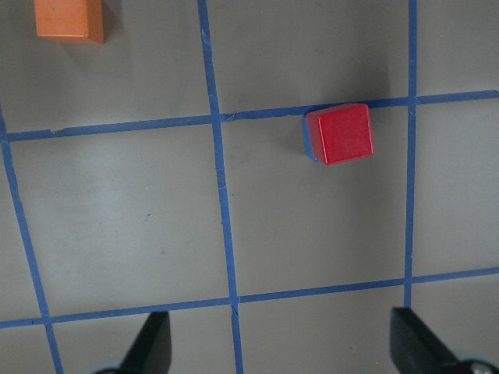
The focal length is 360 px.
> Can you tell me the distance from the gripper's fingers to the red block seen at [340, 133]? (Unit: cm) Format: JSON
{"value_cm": 22.5}
